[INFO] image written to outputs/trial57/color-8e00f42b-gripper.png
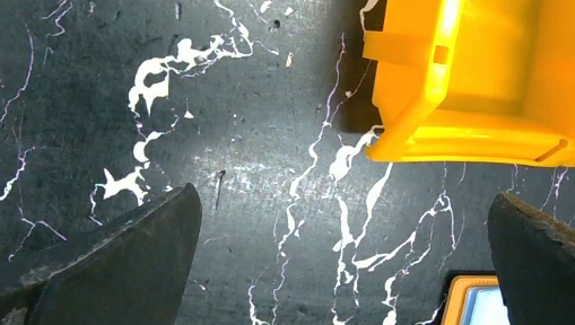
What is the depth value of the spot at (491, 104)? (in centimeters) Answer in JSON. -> {"answer_cm": 27.7}
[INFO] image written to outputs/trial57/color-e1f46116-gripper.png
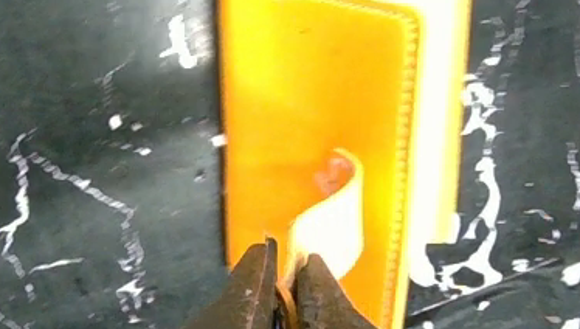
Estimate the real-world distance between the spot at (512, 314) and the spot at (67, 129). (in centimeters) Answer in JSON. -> {"answer_cm": 20.1}
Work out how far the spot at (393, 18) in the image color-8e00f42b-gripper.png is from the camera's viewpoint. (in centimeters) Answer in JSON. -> {"answer_cm": 22.3}
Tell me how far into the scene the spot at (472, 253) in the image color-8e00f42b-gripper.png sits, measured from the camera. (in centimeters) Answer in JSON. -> {"answer_cm": 30.7}
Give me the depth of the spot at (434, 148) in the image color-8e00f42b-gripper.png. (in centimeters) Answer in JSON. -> {"answer_cm": 23.6}
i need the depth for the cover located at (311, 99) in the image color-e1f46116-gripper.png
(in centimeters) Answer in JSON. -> {"answer_cm": 17.6}
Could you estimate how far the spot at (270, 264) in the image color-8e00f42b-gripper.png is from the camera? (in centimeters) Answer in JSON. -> {"answer_cm": 27.5}
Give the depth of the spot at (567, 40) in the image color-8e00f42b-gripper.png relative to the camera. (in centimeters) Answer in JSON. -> {"answer_cm": 24.6}
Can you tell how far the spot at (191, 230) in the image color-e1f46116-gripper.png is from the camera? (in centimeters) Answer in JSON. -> {"answer_cm": 23.2}
